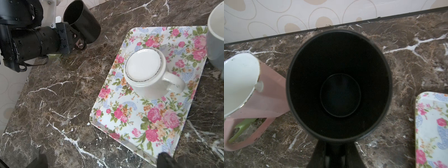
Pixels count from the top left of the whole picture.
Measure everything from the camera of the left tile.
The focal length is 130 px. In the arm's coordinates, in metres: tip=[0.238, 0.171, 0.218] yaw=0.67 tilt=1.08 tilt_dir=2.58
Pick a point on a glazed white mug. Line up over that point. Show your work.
Glazed white mug: at (143, 71)
Going straight down, the gripper lands at: (159, 162)
Gap right in the picture ≈ 0.020 m, after correcting for the viewing angle (in raw pixels, the point is left of the landing spot)
Gap up in the picture ≈ 0.140 m
Picture right, in the arm's axes = (cos(yaw), sin(yaw)) = (cos(0.67), sin(0.67)) = (0.784, 0.621)
Picture up, in the arm's axes = (-sin(yaw), cos(yaw)) = (-0.621, 0.784)
Move = gap right × picture right + gap up × picture up = 0.020 × (0.784, 0.621) + 0.140 × (-0.621, 0.784) = (-0.071, 0.122) m
Goal = tip + move = (0.238, 0.171) + (-0.071, 0.122) = (0.167, 0.293) m
Length of the move = √((-0.071)² + 0.122²) = 0.141 m
Lined up before moving (within 0.02 m)? 0.141 ≥ 0.02, so no
